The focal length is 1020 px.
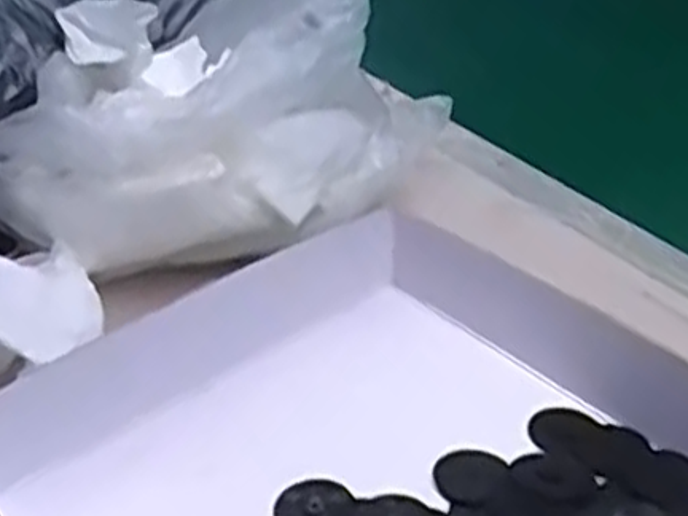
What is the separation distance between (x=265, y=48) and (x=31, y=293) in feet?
0.480

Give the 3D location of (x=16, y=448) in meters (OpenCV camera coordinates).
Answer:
(-0.113, 0.066, 0.347)

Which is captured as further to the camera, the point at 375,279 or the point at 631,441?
the point at 375,279

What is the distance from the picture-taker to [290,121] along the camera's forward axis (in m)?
0.438

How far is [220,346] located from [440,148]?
0.186 metres

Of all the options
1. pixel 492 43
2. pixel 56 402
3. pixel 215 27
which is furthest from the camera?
pixel 492 43

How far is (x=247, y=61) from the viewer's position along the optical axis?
1.389 ft

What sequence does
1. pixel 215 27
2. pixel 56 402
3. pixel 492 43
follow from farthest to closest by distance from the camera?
pixel 492 43 → pixel 215 27 → pixel 56 402

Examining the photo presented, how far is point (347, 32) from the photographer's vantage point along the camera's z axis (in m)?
0.457

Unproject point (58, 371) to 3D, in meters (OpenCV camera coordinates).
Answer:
(-0.100, 0.040, 0.350)

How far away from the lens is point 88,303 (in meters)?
0.380

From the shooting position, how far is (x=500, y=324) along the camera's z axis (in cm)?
41.7

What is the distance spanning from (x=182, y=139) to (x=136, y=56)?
0.175ft

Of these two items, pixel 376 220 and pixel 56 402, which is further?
pixel 376 220

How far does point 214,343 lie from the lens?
1.298 ft

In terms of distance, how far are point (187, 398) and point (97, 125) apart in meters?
0.119

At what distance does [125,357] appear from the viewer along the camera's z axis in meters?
0.368

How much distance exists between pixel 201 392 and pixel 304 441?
55mm

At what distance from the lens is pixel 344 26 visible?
454 mm

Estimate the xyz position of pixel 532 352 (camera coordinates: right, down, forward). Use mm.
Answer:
(75, 38, 410)

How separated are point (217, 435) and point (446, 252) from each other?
0.120 metres

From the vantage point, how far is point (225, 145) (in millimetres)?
423

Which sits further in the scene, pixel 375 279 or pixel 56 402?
pixel 375 279
